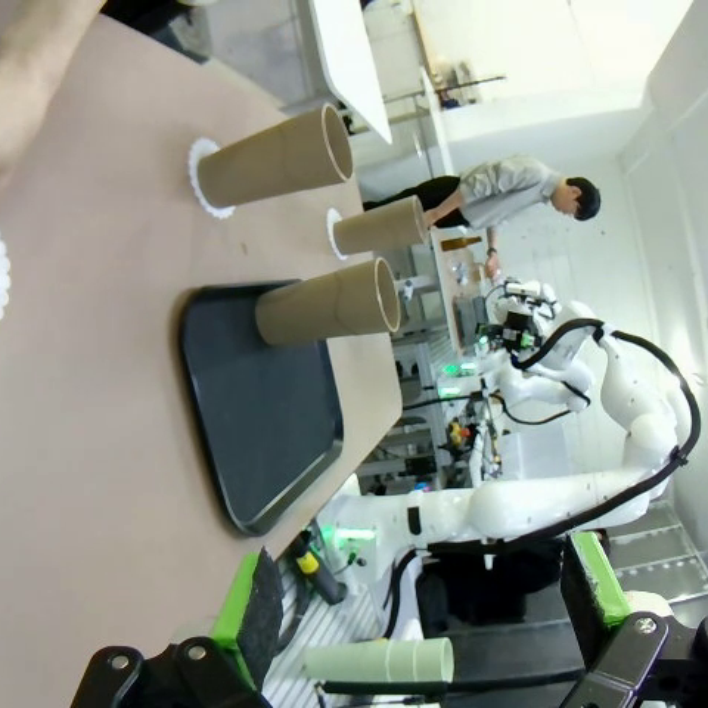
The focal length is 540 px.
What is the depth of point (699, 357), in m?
3.909
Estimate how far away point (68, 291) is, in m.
0.352
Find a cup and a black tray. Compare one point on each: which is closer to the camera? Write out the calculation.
Cup: at (304, 154), depth ≈ 50.2 cm
Black tray: at (264, 401), depth ≈ 61.5 cm
Depths: 50.2 < 61.5
Answer: cup
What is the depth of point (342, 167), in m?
0.568
